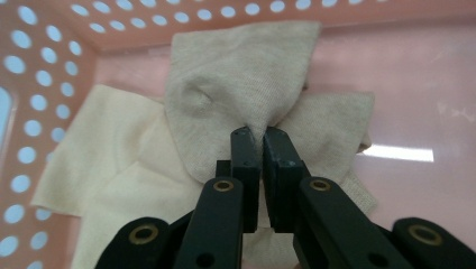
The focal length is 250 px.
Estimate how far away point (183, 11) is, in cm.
14.7
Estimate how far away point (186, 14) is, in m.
0.149
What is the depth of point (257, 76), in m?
0.094
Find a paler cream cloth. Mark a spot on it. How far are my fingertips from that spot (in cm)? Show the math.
Where the fingertips would meet: pixel (256, 148), depth ≈ 11.2 cm
Paler cream cloth: pixel (118, 178), depth ≈ 13.5 cm
Ahead = object depth - fingertip depth = 13.5 - 11.2 = 2.3 cm
Right of the fingertips ≈ -7.5 cm
Down from the fingertips ≈ 1.8 cm
Distance = sqrt(ahead^2 + right^2 + down^2) = sqrt(2.3^2 + (-7.5)^2 + 1.8^2) = 8.0 cm
